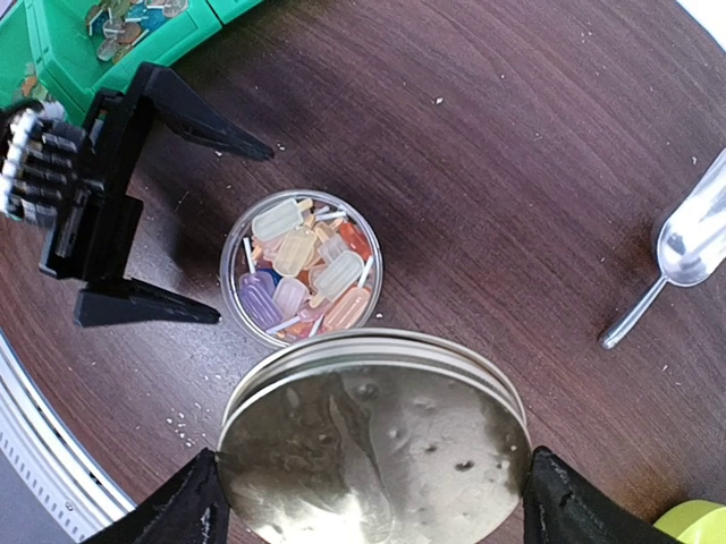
The distance from the camera to the point at (52,96) comes out to 8.4 in.
Ranking the point at (268,339) and the point at (471,262) by depth, the farther comes out as the point at (471,262).
The scene depth at the point at (463,270) is 9.6 in.
Along the camera's viewing axis, the point at (394,128) is 9.7 in out.
The real-world distance between the point at (52,96) and the point at (463,270) is approximately 13.6 in.
The photo places the point at (380,212) at a depth of 9.7 in.
From the viewpoint of this photo, the point at (686,321) is 9.1 in away.
